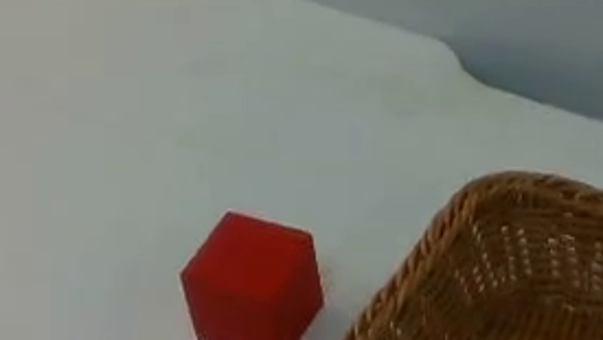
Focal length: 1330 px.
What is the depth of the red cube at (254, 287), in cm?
67.9
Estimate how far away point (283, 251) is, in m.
0.64
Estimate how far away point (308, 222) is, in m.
0.72
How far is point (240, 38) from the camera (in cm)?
85.4
